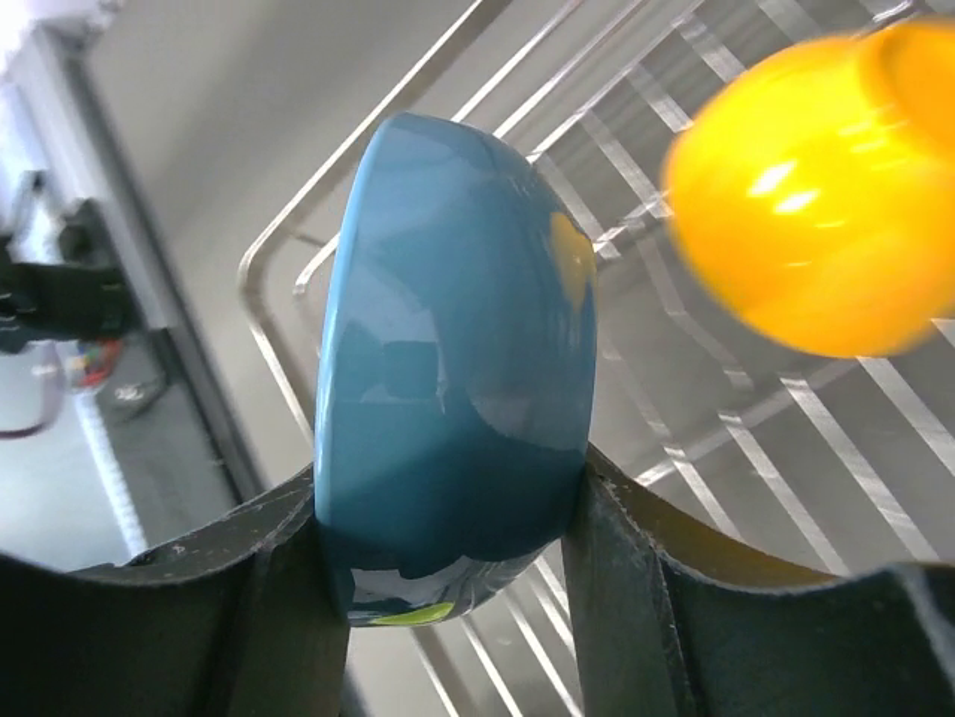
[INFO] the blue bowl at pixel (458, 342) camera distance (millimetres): 92
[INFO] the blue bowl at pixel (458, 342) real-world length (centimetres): 9
